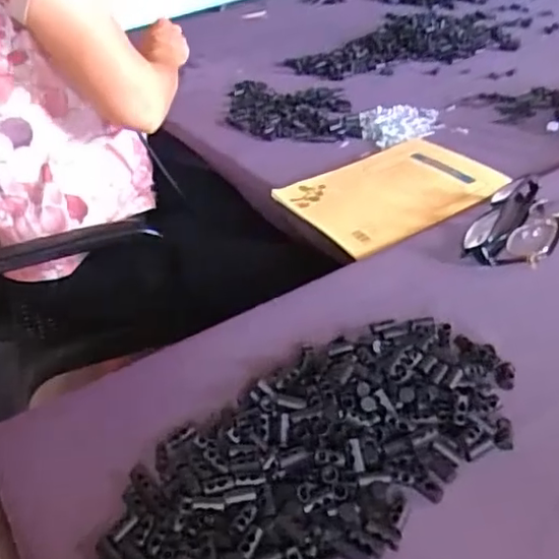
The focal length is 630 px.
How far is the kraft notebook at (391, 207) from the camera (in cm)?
65.4
